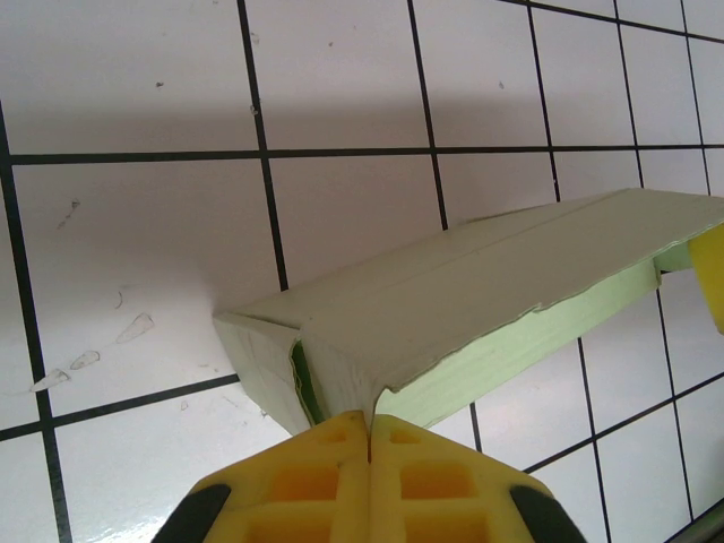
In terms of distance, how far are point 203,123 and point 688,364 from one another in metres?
0.400

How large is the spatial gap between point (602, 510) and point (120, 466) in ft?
0.991

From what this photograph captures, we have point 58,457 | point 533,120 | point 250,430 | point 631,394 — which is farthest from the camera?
point 631,394

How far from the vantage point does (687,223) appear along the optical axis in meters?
0.143

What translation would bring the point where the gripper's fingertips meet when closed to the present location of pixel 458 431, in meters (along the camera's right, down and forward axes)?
(0.054, 0.055, 0.158)

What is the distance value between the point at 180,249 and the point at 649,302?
338 mm

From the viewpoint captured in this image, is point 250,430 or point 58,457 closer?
point 58,457

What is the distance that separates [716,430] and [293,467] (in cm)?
44.6

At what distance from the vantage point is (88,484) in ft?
0.560

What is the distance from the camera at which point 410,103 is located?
25.2 cm

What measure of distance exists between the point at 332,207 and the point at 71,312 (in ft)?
0.399

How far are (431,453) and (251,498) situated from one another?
30 mm

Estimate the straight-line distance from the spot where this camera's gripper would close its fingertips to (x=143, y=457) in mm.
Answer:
130

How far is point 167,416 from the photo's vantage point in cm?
18.5

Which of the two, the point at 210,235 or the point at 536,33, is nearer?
the point at 210,235

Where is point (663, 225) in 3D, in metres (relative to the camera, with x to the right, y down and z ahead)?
(0.100, -0.016, 0.145)

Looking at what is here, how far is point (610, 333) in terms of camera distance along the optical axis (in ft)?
1.044

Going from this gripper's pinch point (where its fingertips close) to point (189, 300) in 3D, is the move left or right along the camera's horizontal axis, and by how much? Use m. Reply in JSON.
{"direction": "left", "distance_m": 0.075}

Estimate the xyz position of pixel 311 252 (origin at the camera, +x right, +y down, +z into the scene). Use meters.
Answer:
(-0.024, -0.010, 0.219)

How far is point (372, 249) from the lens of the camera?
23.5cm

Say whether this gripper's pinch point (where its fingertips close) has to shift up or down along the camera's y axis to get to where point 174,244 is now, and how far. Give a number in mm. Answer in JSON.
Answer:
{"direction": "up", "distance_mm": 47}

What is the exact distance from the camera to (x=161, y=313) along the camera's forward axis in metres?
0.186

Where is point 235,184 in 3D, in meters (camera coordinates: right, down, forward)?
(-0.057, -0.041, 0.204)

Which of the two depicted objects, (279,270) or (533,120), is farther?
(533,120)

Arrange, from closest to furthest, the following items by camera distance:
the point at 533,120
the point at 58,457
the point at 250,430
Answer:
the point at 58,457
the point at 250,430
the point at 533,120

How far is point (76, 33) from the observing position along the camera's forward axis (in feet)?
0.586

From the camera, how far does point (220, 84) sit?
20.4 cm
